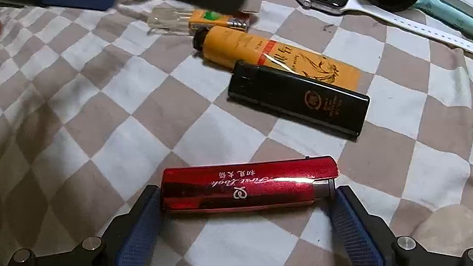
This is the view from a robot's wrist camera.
**What's the as-the-crow-flies distance from the shiny red metallic lighter located at (262, 185) to the orange tube located at (221, 45)? Give it in centimeters.**
around 9.7cm

